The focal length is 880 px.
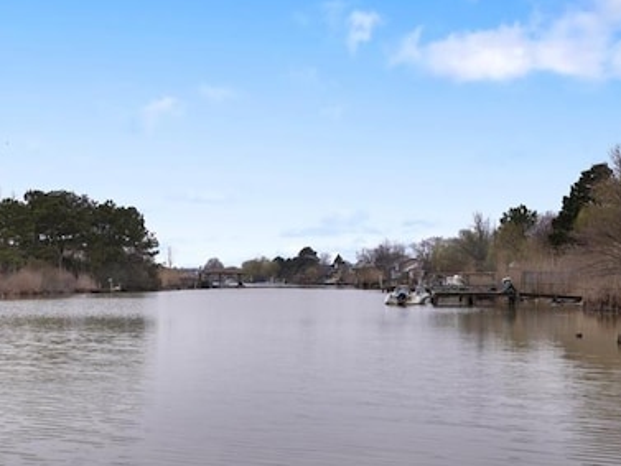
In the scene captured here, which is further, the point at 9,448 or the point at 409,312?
the point at 409,312

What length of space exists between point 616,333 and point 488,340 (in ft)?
19.1

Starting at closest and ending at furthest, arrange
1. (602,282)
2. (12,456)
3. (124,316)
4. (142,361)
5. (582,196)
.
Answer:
(12,456) < (142,361) < (124,316) < (602,282) < (582,196)

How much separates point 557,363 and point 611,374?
2661mm

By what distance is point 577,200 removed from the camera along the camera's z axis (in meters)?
72.1

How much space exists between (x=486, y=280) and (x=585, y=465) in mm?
69151

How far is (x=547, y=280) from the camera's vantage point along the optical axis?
2547 inches

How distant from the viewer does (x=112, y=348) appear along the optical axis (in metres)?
23.4

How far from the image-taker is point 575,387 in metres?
15.4

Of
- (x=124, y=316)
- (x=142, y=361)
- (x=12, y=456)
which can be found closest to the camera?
(x=12, y=456)

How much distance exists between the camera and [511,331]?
1279 inches

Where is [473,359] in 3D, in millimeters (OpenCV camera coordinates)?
(3885, 3025, 20943)

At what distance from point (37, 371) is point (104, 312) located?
31.2m

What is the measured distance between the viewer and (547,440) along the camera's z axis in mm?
10313

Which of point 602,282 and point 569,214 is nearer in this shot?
point 602,282

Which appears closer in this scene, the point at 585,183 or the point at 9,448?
the point at 9,448

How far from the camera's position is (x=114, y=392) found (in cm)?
1413

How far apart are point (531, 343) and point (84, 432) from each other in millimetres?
18659

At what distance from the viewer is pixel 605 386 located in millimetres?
15641

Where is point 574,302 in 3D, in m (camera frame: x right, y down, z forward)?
(18.57, 4.89, 62.11)

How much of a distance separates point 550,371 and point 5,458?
12.4 meters

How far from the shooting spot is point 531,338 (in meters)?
28.8

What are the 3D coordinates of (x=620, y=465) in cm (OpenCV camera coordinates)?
(318, 239, 901)
